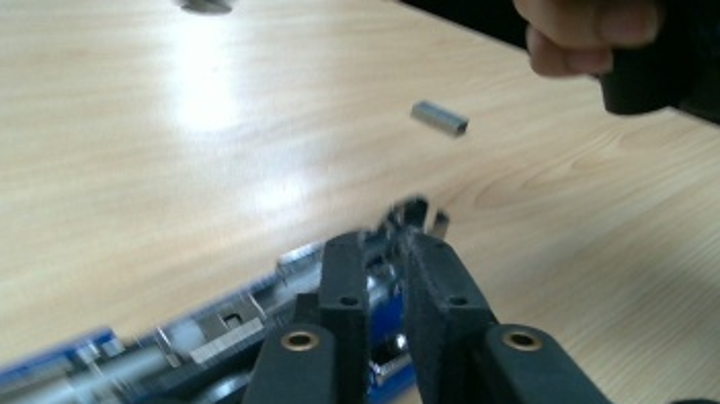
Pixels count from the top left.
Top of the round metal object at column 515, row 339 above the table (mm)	57
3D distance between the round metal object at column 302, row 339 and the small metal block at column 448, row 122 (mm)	230
